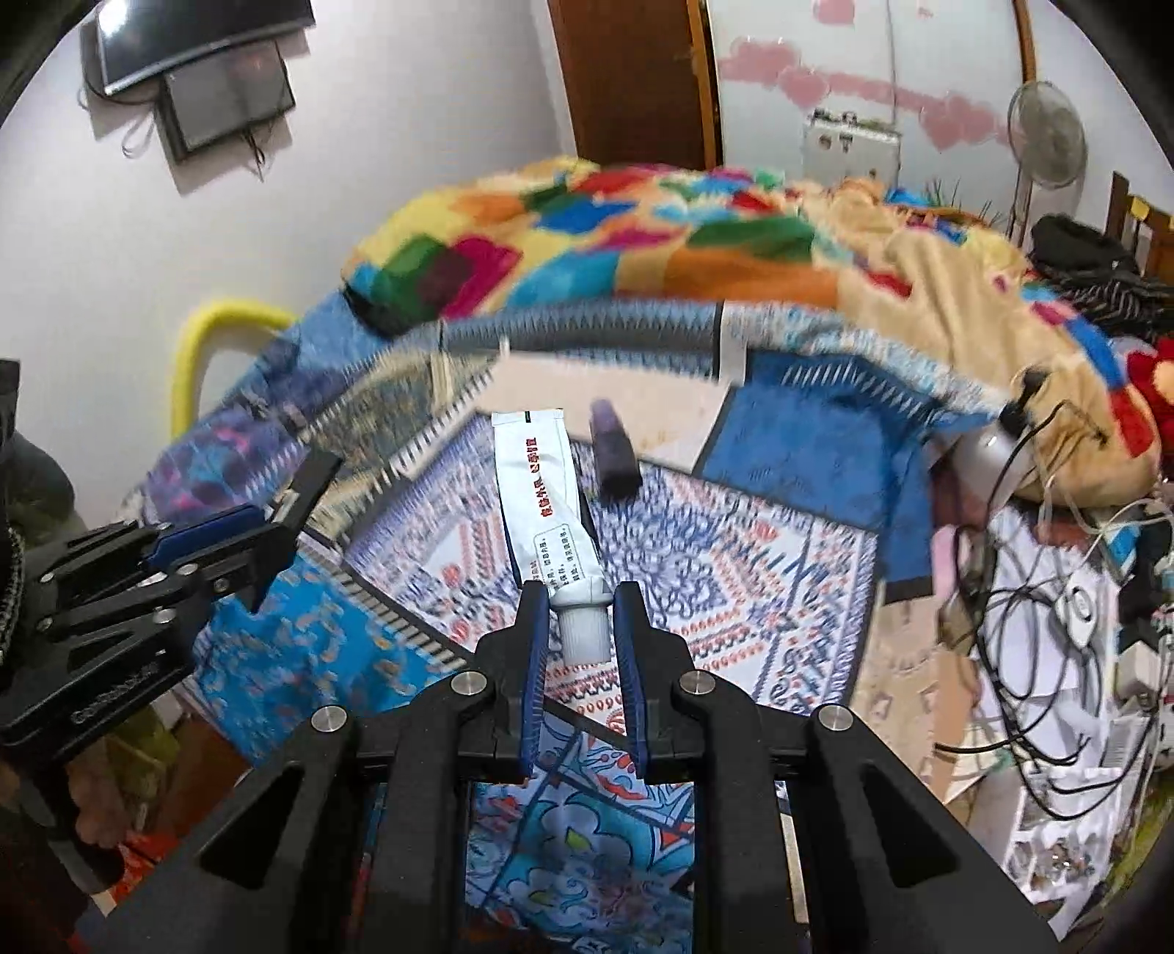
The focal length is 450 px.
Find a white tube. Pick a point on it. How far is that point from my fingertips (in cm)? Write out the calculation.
Where the fingertips would meet: at (577, 610), depth ≈ 12.9 cm
White tube: at (552, 548), depth ≈ 13.1 cm
Ahead = object depth - fingertip depth = 13.1 - 12.9 = 0.2 cm
Right of the fingertips ≈ -0.7 cm
Down from the fingertips ≈ -1.8 cm
Total distance = √(ahead² + right² + down²) = √(0.2² + (-0.7)² + (-1.8)²) = 1.9 cm
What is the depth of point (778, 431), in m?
0.296
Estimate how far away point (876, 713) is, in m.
0.194
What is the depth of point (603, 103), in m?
1.877
